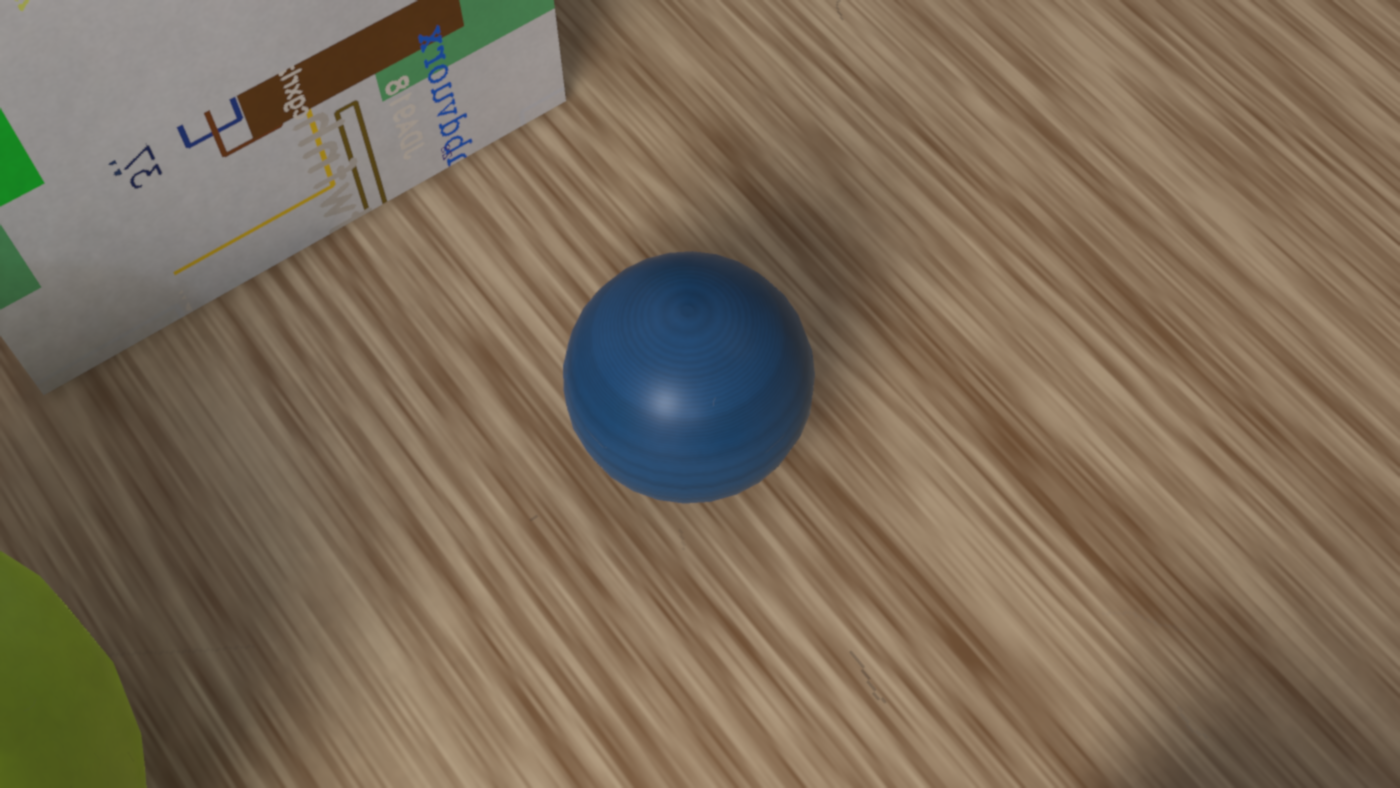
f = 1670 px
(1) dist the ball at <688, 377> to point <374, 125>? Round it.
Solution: 7 cm or so.
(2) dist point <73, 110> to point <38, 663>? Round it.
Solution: 7 cm or so.
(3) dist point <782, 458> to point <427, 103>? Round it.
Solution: 8 cm or so.
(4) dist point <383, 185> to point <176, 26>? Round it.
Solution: 5 cm or so.
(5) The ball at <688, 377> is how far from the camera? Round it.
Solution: That's 21 cm.
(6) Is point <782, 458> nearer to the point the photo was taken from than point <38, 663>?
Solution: Nope
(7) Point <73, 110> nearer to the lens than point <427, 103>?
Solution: Yep
